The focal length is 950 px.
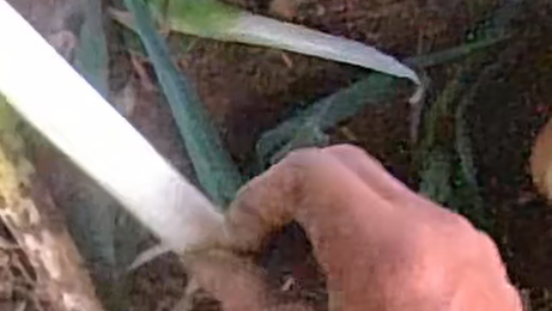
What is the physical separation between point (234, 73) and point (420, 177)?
6.93 inches

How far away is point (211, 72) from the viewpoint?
0.790m

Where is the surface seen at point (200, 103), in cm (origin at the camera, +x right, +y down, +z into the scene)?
(-6.2, -4.3, 77.4)

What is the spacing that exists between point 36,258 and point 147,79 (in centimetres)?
17.7

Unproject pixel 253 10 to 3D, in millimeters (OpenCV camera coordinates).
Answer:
(-20, -127, 818)

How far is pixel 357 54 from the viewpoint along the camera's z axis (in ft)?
2.651

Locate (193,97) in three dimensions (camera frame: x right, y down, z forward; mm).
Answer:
(-68, -48, 776)

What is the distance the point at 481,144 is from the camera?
762 millimetres

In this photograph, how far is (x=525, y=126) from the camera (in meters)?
0.759

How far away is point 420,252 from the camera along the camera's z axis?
276 mm

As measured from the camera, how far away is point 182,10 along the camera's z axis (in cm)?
80.7

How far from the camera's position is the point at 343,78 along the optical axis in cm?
80.1

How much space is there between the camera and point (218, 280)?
0.331 m

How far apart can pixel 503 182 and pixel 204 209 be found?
0.450 m

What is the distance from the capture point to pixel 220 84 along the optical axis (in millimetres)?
787

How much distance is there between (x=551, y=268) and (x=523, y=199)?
0.055 m
